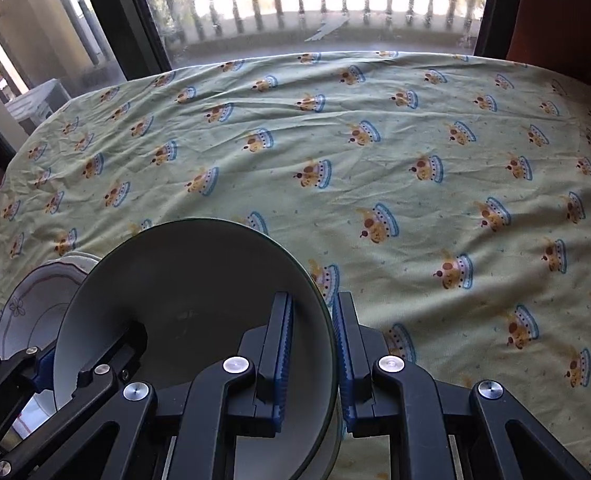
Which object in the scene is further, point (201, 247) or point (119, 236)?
point (119, 236)

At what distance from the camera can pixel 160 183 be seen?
0.336 m

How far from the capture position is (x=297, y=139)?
343 millimetres

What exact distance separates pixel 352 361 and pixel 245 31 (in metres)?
0.695

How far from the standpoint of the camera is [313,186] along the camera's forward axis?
312 millimetres

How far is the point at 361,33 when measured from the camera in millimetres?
564

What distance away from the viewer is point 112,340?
5.30 inches

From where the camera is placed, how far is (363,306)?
251 millimetres

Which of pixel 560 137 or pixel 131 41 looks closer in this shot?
pixel 560 137

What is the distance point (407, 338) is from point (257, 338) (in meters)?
0.176

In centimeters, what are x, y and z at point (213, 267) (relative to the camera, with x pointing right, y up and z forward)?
(-3.7, -1.3, 14.1)

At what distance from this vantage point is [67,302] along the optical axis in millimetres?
247

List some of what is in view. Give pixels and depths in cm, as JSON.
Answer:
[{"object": "cloth", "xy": [470, 177], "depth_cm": 29.6}, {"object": "bowl", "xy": [187, 281], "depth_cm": 14.5}]

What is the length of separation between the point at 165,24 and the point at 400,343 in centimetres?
73.2

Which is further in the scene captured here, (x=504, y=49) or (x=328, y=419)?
(x=504, y=49)

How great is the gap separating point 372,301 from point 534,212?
198 mm

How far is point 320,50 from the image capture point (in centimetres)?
60.9

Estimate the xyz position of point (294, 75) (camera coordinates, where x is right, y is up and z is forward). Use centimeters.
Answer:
(-0.4, 22.2, 39.9)
